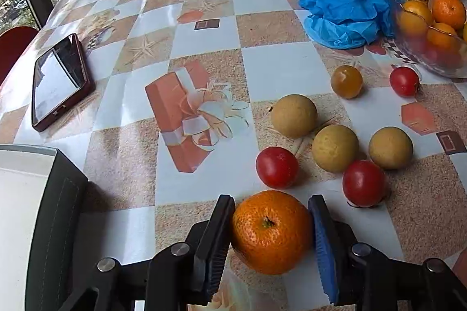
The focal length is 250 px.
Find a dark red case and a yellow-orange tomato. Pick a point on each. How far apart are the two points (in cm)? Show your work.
Dark red case: at (61, 81), depth ≈ 18.7 cm
Yellow-orange tomato: at (346, 81), depth ≈ 16.2 cm
Gap across the image ≈ 26.8 cm
Depth gap = 18.7 − 16.2 = 2.5 cm
Distance = √(gap across the image² + depth gap²) = √(26.8² + 2.5²) = 26.9 cm
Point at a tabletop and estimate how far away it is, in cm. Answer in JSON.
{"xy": [280, 62], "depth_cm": 19.8}
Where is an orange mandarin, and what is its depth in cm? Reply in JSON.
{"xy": [272, 232], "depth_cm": 9.2}
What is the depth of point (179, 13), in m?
0.257
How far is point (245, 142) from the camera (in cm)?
15.3
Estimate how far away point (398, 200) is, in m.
0.129
